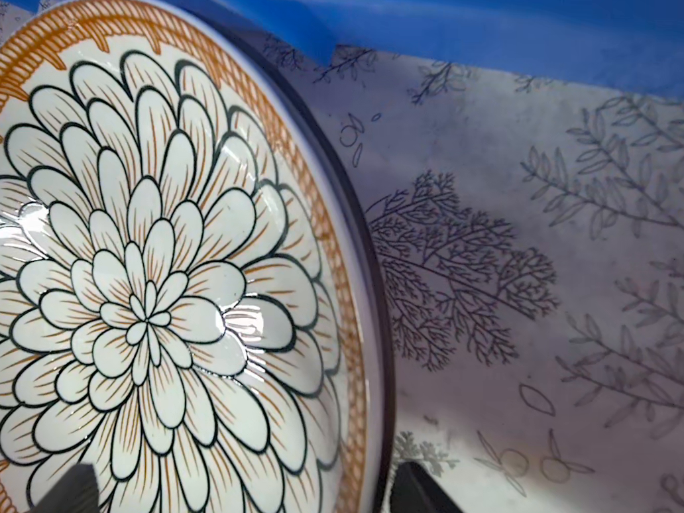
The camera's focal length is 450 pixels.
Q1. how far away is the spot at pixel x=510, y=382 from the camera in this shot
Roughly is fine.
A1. Measured from the camera, the spot at pixel x=510, y=382 is 13 centimetres away.

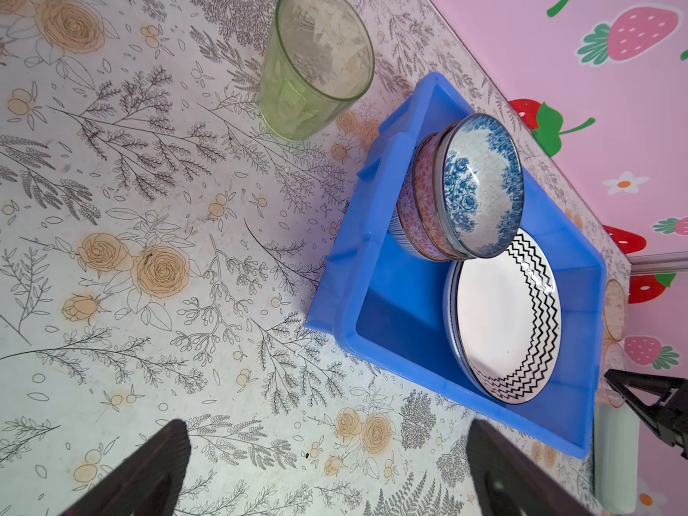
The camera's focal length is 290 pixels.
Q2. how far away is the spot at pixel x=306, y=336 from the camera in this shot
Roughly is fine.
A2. Measured from the camera, the spot at pixel x=306, y=336 is 28 centimetres away.

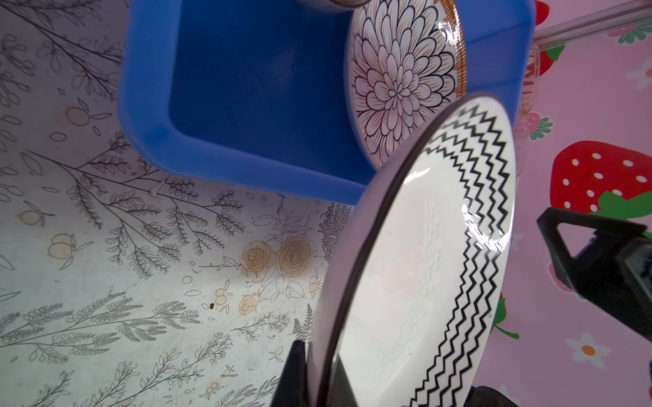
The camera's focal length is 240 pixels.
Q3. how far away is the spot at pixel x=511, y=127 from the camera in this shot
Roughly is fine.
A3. Measured from the camera, the spot at pixel x=511, y=127 is 14 centimetres away.

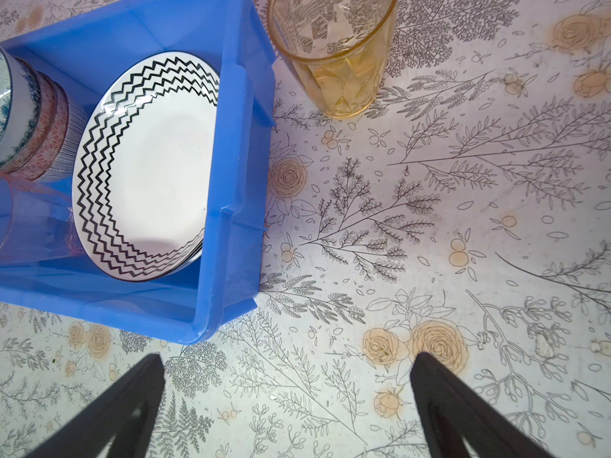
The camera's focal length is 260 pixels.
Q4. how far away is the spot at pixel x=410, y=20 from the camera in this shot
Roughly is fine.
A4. Measured from the camera, the spot at pixel x=410, y=20 is 24 centimetres away.

